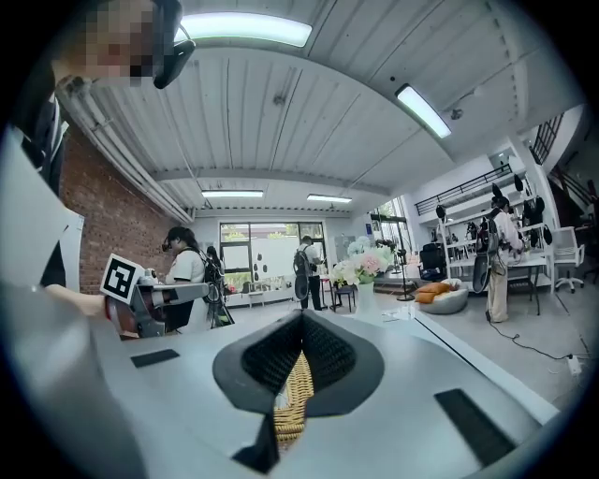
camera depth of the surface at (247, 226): 430.7 cm
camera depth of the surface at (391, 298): 288.1 cm
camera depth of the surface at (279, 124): 158.6 cm
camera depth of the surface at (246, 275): 407.0 cm
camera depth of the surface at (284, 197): 377.4 cm
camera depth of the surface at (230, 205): 371.3 cm
